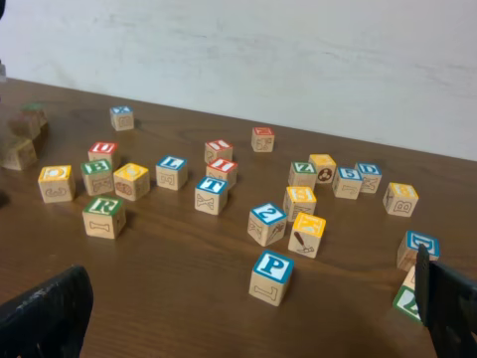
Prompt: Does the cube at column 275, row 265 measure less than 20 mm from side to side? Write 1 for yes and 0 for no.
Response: 0

